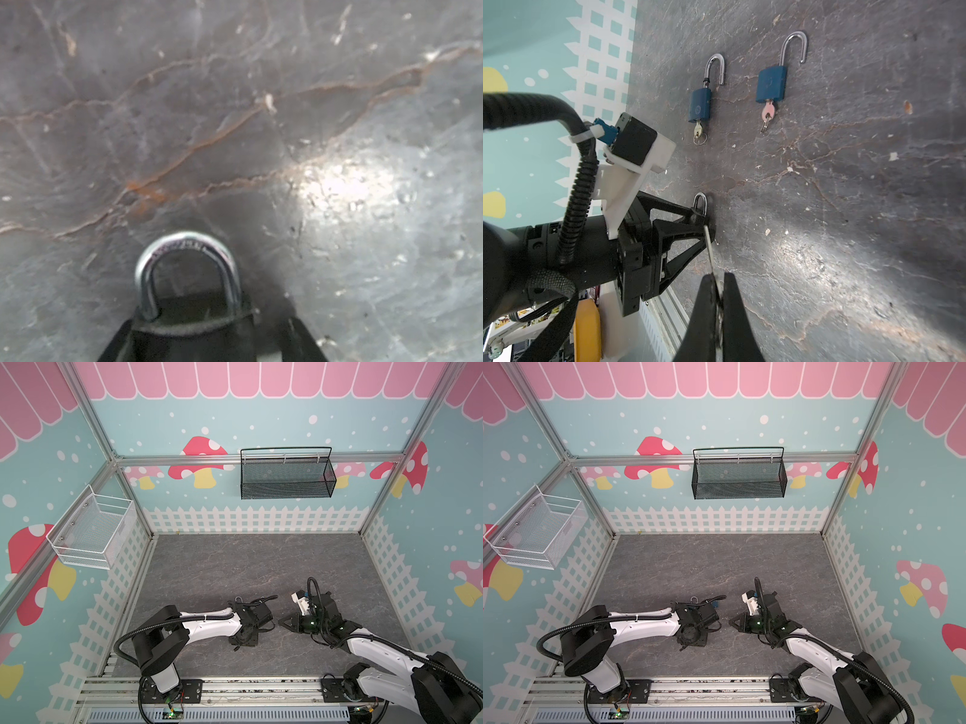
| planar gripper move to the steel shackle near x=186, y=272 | 0.01 m to the left; 0.02 m up |
